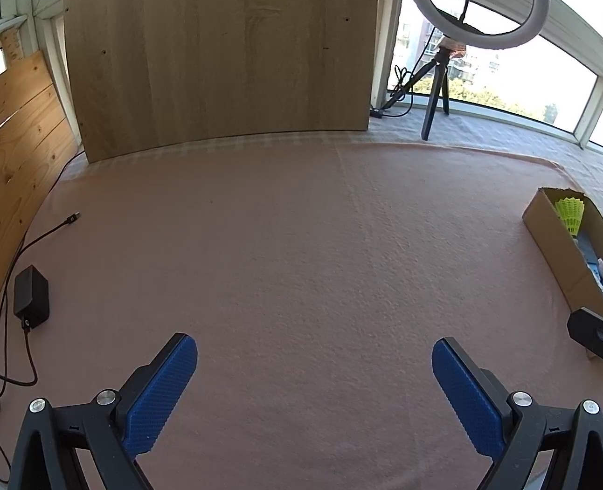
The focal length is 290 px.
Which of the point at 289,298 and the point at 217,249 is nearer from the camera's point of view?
the point at 289,298

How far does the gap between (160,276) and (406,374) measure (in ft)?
0.876

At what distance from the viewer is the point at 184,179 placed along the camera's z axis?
1.291 ft

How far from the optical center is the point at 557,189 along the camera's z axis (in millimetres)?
314

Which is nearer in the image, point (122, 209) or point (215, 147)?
point (122, 209)

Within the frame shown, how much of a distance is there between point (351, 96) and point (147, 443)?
1.690 ft

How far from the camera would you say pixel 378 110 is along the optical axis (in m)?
0.533

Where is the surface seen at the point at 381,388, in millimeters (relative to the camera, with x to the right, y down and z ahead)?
(68, 123, 217)

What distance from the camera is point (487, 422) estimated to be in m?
0.058

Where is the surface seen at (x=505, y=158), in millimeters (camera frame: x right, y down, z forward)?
(424, -185, 471)

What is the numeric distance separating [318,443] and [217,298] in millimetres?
165

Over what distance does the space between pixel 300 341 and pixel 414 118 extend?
529 millimetres

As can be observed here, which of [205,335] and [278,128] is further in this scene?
[278,128]

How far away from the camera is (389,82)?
0.510m

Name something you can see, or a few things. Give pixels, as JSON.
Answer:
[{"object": "black adapter", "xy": [31, 295]}]

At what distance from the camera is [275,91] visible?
42.7 centimetres

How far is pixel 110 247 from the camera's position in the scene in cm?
31.0

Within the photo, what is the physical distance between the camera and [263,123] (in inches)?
18.21
